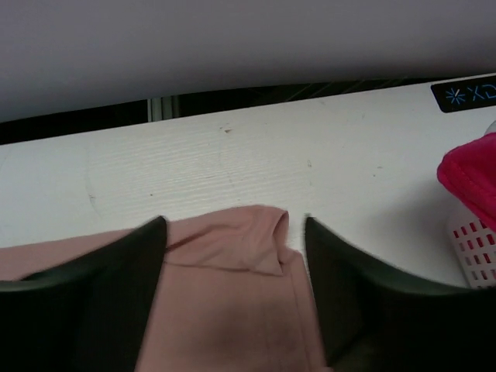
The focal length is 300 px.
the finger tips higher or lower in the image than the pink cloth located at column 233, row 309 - Higher.
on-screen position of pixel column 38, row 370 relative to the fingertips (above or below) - Below.
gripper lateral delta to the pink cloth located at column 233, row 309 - Left 0.2in.
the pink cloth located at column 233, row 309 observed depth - 9.1in.
